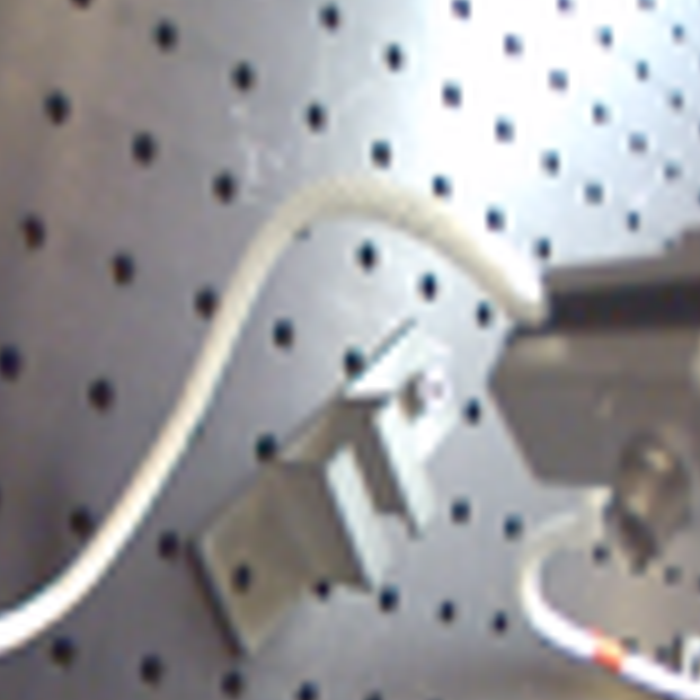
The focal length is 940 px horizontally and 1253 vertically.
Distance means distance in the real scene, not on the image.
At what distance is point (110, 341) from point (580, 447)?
13.9cm

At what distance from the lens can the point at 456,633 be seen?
0.967 ft

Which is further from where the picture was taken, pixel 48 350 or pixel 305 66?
pixel 305 66

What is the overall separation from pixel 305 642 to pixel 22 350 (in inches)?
4.01

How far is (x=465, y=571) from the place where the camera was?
0.297 metres

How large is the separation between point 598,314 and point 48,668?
152mm

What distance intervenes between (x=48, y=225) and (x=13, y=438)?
0.131 ft

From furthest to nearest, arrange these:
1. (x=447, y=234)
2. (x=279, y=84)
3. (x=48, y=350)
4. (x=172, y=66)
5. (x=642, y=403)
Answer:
(x=279, y=84) → (x=172, y=66) → (x=48, y=350) → (x=447, y=234) → (x=642, y=403)

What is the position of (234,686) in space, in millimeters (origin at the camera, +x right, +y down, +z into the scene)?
(-33, 73, 262)

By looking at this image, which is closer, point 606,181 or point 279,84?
point 279,84

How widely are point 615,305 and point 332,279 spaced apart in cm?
14.8

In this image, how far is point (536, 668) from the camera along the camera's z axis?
1.041ft

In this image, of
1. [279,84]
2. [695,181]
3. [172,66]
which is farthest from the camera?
[695,181]

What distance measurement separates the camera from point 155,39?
0.248 m

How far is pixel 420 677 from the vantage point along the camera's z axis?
285 mm

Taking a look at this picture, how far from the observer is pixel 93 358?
22.6 cm

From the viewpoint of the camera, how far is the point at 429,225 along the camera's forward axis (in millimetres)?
135

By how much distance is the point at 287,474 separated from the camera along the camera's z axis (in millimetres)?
247

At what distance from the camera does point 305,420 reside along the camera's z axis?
262 millimetres

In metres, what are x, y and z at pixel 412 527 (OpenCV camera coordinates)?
(0.017, 0.036, 0.250)

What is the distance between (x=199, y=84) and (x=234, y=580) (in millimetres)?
102

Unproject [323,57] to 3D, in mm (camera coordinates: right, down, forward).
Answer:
(-8, -65, 270)

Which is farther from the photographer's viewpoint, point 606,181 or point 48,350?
point 606,181
